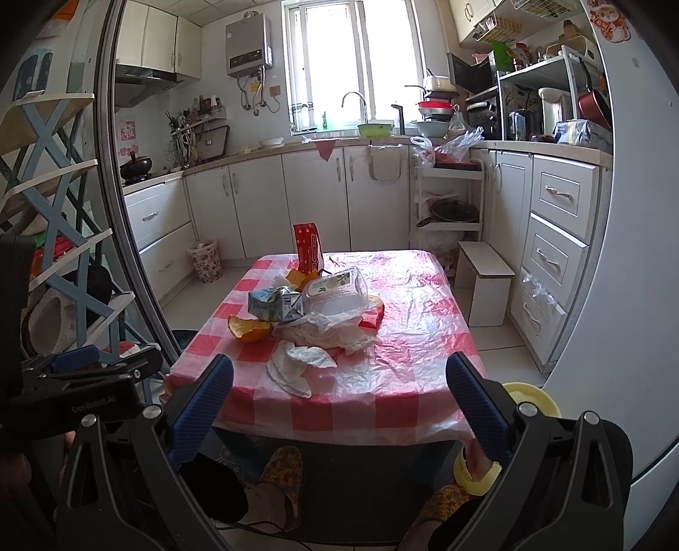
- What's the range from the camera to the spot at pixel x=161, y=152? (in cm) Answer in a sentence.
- The z-distance from the camera to the spot at pixel x=161, y=152 is 162.1 cm.
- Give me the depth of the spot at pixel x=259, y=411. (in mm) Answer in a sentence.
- The spot at pixel x=259, y=411 appears at a camera distance of 295 mm.
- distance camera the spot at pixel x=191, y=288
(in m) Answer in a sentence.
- The z-distance from the camera to the spot at pixel x=191, y=288 is 1.442 m.
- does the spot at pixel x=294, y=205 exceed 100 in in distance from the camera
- No
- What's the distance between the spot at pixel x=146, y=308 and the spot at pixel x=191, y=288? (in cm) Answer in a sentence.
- The distance of the spot at pixel x=146, y=308 from the spot at pixel x=191, y=288 is about 92.7 cm.
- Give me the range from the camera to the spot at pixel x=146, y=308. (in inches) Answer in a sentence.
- From the viewpoint of this photo, the spot at pixel x=146, y=308 is 23.4 in away.
